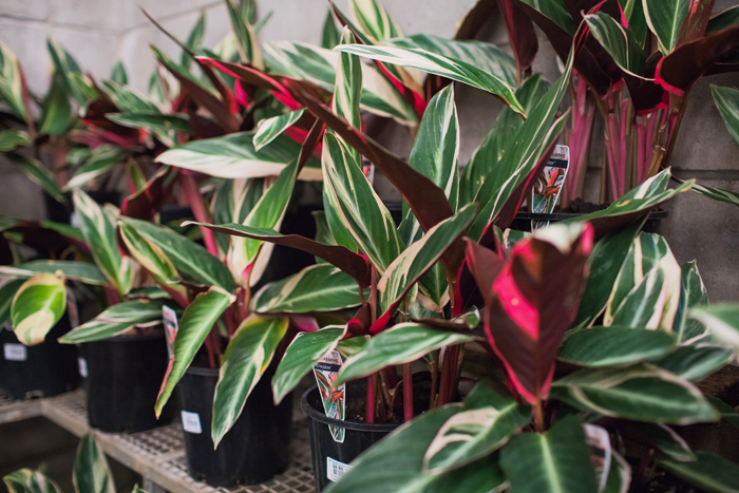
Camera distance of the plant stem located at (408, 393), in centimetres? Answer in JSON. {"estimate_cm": 102.2}
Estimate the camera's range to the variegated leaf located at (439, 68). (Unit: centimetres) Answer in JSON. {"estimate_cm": 90.8}
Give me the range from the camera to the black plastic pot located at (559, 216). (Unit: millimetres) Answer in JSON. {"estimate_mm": 974}
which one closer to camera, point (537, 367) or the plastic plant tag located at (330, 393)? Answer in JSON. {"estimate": "point (537, 367)"}
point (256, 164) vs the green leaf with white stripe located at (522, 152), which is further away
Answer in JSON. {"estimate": "point (256, 164)"}
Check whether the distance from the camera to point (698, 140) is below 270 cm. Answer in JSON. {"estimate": true}
